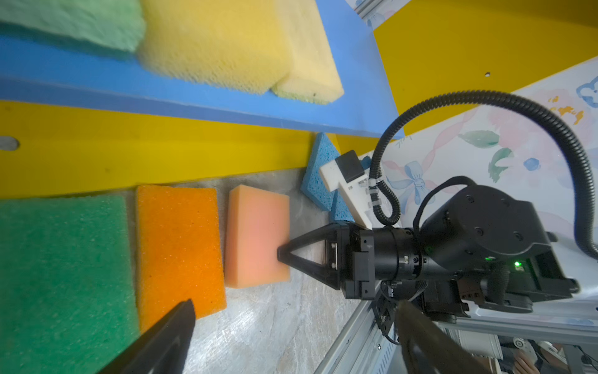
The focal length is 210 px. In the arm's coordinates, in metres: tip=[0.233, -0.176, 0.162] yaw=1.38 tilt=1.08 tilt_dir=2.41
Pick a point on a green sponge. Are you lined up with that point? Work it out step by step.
Green sponge: at (69, 322)
Where the gripper would land, going straight down: (180, 299)
Gap right in the picture ≈ -0.069 m
Gap up in the picture ≈ -0.009 m
Picture right, in the arm's axes = (cos(yaw), sin(yaw)) = (cos(1.38), sin(1.38)) = (0.190, 0.982)
Picture up, in the arm's axes = (-sin(yaw), cos(yaw)) = (-0.982, 0.190)
Move = gap right × picture right + gap up × picture up = -0.069 × (0.190, 0.982) + (-0.009) × (-0.982, 0.190) = (-0.004, -0.069) m
Target = tip + move = (0.233, -0.176) + (-0.004, -0.069) = (0.229, -0.245) m
Distance to move = √((-0.004)² + (-0.069)²) = 0.069 m
Lined up (within 0.02 m)? 0.069 ≥ 0.02, so no
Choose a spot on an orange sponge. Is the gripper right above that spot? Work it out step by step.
Orange sponge: at (179, 257)
Where the gripper would land, going straight down: (180, 299)
Gap right in the picture ≈ -0.011 m
Gap up in the picture ≈ 0.032 m
Picture right, in the arm's axes = (cos(yaw), sin(yaw)) = (cos(1.38), sin(1.38)) = (0.190, 0.982)
Picture up, in the arm's axes = (-sin(yaw), cos(yaw)) = (-0.982, 0.190)
Move = gap right × picture right + gap up × picture up = -0.011 × (0.190, 0.982) + 0.032 × (-0.982, 0.190) = (-0.034, -0.005) m
Target = tip + move = (0.233, -0.176) + (-0.034, -0.005) = (0.199, -0.181) m
Distance to move = √((-0.034)² + (-0.005)²) = 0.034 m
Lined up (within 0.02 m)? 0.034 ≥ 0.02, so no
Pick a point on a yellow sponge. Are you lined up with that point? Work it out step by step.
Yellow sponge: at (219, 43)
Where the gripper would land, going straight down: (180, 299)
Gap right in the picture ≈ -0.054 m, after correcting for the viewing angle (in raw pixels, the point is right of the landing spot)
Gap up in the picture ≈ 0.096 m
Picture right, in the arm's axes = (cos(yaw), sin(yaw)) = (cos(1.38), sin(1.38)) = (0.190, 0.982)
Picture up, in the arm's axes = (-sin(yaw), cos(yaw)) = (-0.982, 0.190)
Move = gap right × picture right + gap up × picture up = -0.054 × (0.190, 0.982) + 0.096 × (-0.982, 0.190) = (-0.105, -0.035) m
Target = tip + move = (0.233, -0.176) + (-0.105, -0.035) = (0.128, -0.211) m
Distance to move = √((-0.105)² + (-0.035)²) = 0.111 m
Lined up (within 0.02 m)? 0.111 ≥ 0.02, so no
